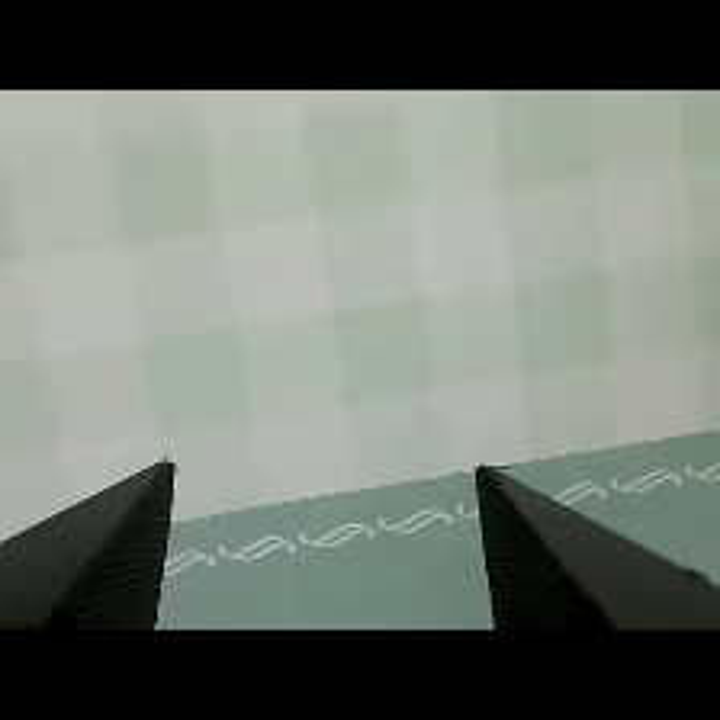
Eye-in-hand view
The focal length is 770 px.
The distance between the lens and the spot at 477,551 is 33.1 cm.
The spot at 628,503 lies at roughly 33.3 cm from the camera.
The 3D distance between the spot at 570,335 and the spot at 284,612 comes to 16.8 cm.
